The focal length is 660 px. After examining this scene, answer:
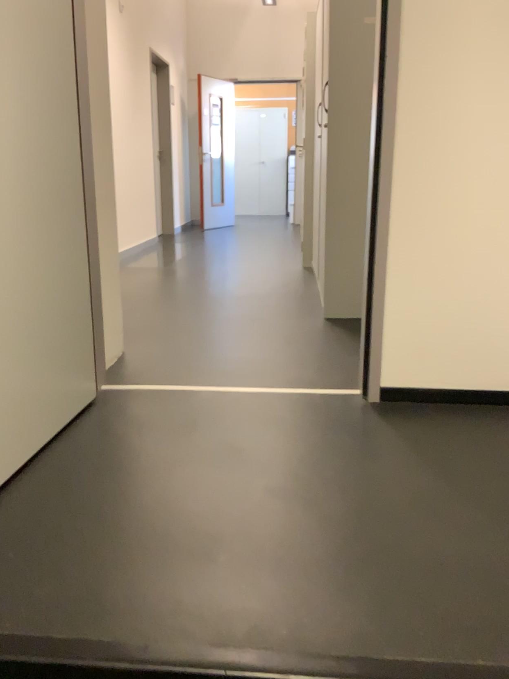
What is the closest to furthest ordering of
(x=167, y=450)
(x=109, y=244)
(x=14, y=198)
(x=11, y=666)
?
1. (x=11, y=666)
2. (x=14, y=198)
3. (x=167, y=450)
4. (x=109, y=244)

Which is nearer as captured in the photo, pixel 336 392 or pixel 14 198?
pixel 14 198

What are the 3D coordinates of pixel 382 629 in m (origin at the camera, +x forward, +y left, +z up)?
(1.08, -0.21, -0.47)

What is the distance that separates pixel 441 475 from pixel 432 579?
17.8 inches

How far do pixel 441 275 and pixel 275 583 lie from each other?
3.95 feet

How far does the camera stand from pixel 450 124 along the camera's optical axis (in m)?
1.95

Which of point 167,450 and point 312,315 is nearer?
point 167,450

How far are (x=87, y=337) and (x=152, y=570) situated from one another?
107 centimetres

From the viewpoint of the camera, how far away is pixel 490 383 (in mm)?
2140

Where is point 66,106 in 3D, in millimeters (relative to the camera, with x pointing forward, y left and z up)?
(1892, 544, 674)

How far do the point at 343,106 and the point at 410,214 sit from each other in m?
1.48

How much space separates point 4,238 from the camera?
151 cm

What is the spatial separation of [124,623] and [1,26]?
1296 mm

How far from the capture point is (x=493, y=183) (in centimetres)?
198

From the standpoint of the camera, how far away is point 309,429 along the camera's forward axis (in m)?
1.92

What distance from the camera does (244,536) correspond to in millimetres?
1342

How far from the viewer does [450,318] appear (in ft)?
6.86

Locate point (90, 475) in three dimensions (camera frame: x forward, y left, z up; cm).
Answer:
(162, 40, -34)

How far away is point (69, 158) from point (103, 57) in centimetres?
73

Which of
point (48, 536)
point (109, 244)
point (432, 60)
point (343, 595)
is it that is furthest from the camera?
point (109, 244)

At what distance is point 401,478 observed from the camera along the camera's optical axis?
1612 millimetres

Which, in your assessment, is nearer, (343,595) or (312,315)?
(343,595)

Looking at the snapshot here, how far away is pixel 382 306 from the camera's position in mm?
2091
